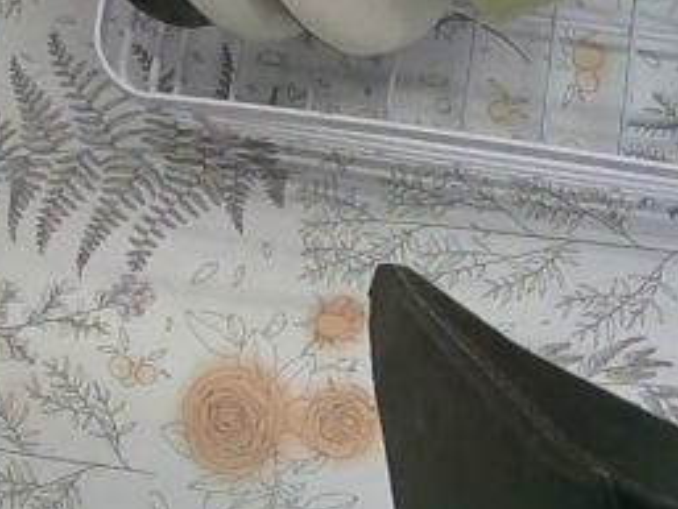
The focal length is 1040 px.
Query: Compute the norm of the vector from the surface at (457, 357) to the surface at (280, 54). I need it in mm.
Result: 327
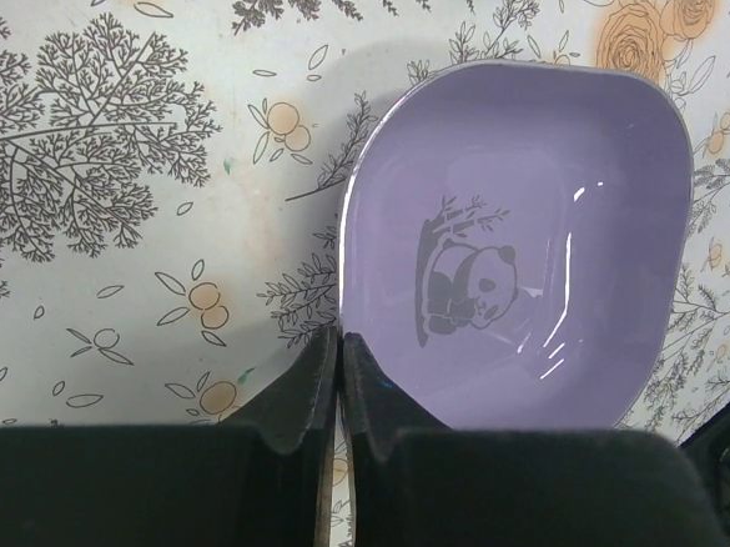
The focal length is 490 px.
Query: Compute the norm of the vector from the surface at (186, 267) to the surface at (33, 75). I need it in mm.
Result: 64
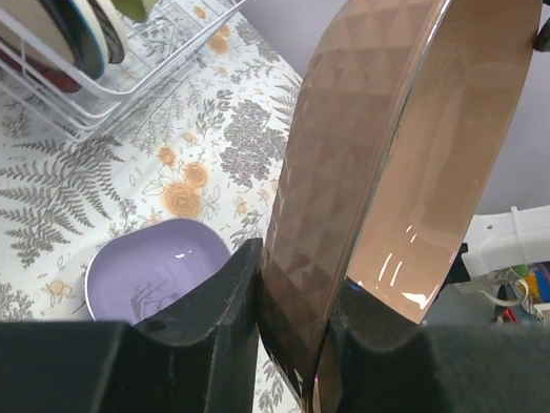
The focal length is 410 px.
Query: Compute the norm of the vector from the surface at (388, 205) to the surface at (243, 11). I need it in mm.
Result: 636
